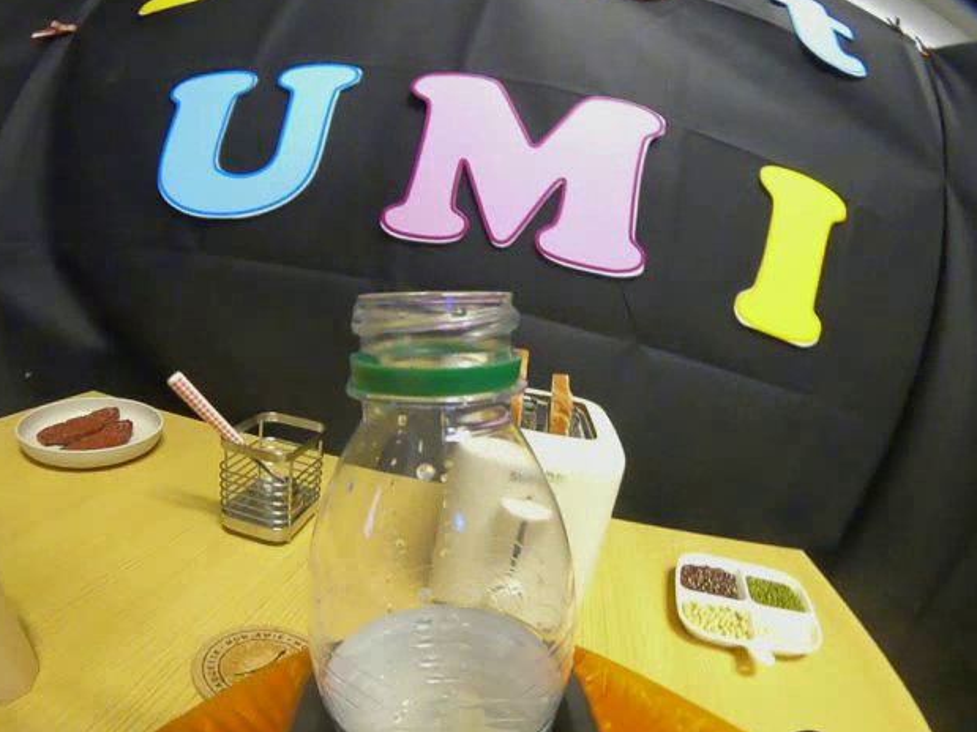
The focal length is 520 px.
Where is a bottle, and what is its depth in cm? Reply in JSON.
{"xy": [437, 551], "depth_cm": 9.0}
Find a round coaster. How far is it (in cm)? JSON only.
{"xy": [240, 650], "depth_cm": 28.4}
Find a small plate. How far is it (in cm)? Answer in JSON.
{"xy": [79, 406], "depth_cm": 65.4}
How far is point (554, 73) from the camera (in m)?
0.529
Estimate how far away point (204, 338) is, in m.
0.714
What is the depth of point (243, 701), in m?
0.103
